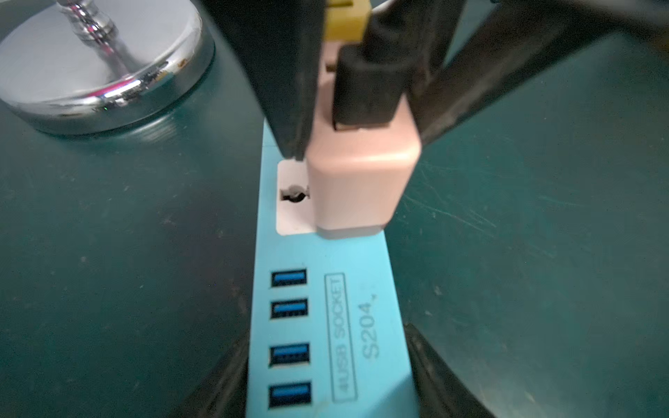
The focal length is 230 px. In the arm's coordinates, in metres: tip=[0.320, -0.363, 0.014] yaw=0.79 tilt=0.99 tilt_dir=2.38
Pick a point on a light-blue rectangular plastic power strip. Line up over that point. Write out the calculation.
Light-blue rectangular plastic power strip: at (326, 326)
Spot straight below the gripper: (331, 337)
Error right in the picture ≈ -0.001 m
Error up in the picture ≈ 0.001 m
Picture right, in the arm's axes = (cos(yaw), sin(yaw)) = (cos(0.79), sin(0.79)) = (0.704, 0.710)
Picture up, in the arm's axes = (-sin(yaw), cos(yaw)) = (-0.710, 0.704)
Move = error right × picture right + error up × picture up = -0.001 × (0.704, 0.710) + 0.001 × (-0.710, 0.704) = (-0.001, 0.000) m
Goal = tip + move = (0.320, -0.363) + (-0.001, 0.000) = (0.319, -0.363) m
Distance to move = √((-0.001)² + 0.000²) = 0.001 m
Lined up before moving (within 0.02 m)? 0.001 < 0.02, so yes
